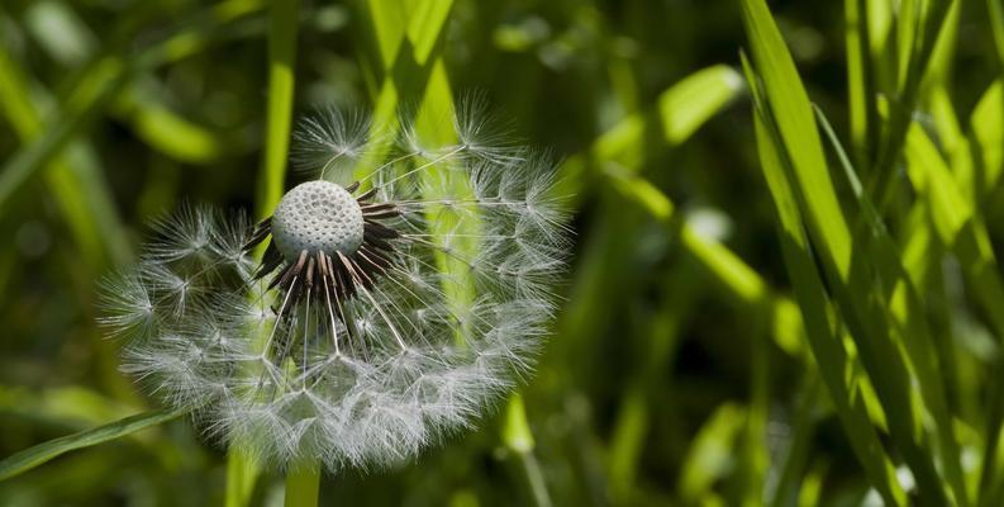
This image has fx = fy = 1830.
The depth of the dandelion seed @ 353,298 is 18 centimetres.
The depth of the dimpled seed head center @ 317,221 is 16 centimetres.
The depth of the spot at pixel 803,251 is 18 centimetres.
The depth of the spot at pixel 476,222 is 19 centimetres.
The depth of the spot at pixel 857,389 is 19 centimetres.
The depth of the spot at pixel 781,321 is 23 centimetres.
